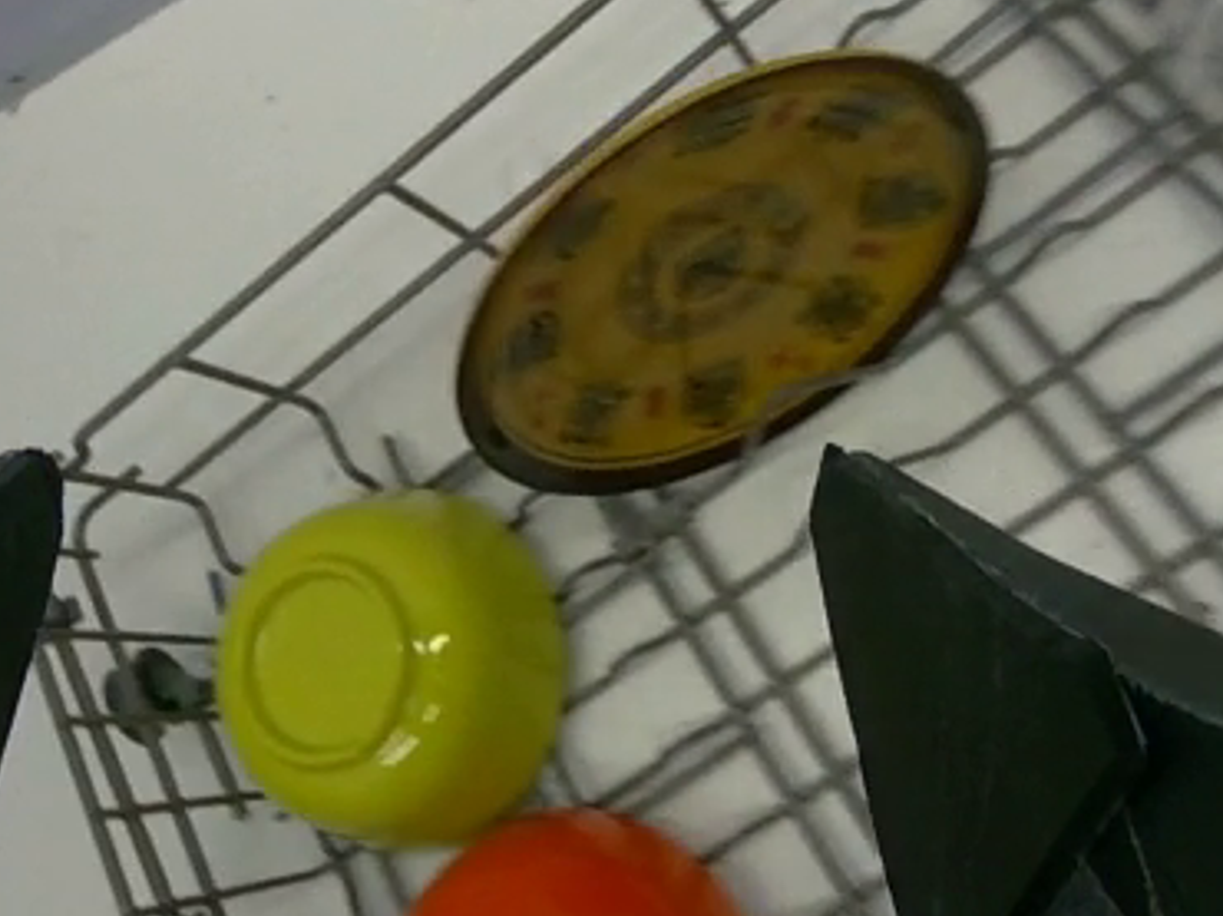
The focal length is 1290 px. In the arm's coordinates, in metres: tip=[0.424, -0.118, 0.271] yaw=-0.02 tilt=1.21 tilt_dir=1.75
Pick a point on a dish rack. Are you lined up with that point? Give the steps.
Dish rack: at (1155, 375)
Going straight down, the gripper lands at: (860, 660)
Offset right in the picture ≈ 0.085 m
Offset up in the picture ≈ 0.071 m
Picture right, in the arm's axes = (cos(yaw), sin(yaw)) = (cos(-0.02), sin(-0.02)) = (1.000, -0.020)
Picture up, in the arm's axes = (-sin(yaw), cos(yaw)) = (0.020, 1.000)
Move = offset right * picture right + offset up * picture up = 0.085 * (1.000, -0.020) + 0.071 * (0.020, 1.000) = (0.086, 0.069) m
Goal = tip + move = (0.424, -0.118) + (0.086, 0.069) = (0.510, -0.049) m
Length of the move = sqrt(0.086^2 + 0.069^2) = 0.110 m
Lined up (within 0.02 m)? 0.110 >= 0.02, so no
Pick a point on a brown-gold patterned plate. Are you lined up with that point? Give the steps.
Brown-gold patterned plate: at (765, 229)
Going straight down, the gripper lands at: (860, 660)
Offset right in the picture ≈ -0.001 m
Offset up in the picture ≈ 0.103 m
Picture right, in the arm's axes = (cos(yaw), sin(yaw)) = (cos(-0.02), sin(-0.02)) = (1.000, -0.020)
Picture up, in the arm's axes = (-sin(yaw), cos(yaw)) = (0.020, 1.000)
Move = offset right * picture right + offset up * picture up = -0.001 * (1.000, -0.020) + 0.103 * (0.020, 1.000) = (0.001, 0.103) m
Goal = tip + move = (0.424, -0.118) + (0.001, 0.103) = (0.425, -0.015) m
Length of the move = sqrt(0.001^2 + 0.103^2) = 0.103 m
Lined up (within 0.02 m)? 0.103 >= 0.02, so no
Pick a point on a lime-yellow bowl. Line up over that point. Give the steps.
Lime-yellow bowl: at (391, 643)
Going straight down, the gripper lands at: (860, 660)
Offset right in the picture ≈ -0.118 m
Offset up in the picture ≈ 0.005 m
Picture right, in the arm's axes = (cos(yaw), sin(yaw)) = (cos(-0.02), sin(-0.02)) = (1.000, -0.020)
Picture up, in the arm's axes = (-sin(yaw), cos(yaw)) = (0.020, 1.000)
Move = offset right * picture right + offset up * picture up = -0.118 * (1.000, -0.020) + 0.005 * (0.020, 1.000) = (-0.118, 0.007) m
Goal = tip + move = (0.424, -0.118) + (-0.118, 0.007) = (0.306, -0.111) m
Length of the move = sqrt((-0.118)^2 + 0.007^2) = 0.118 m
Already lined up (within 0.02 m)? 0.118 >= 0.02, so no
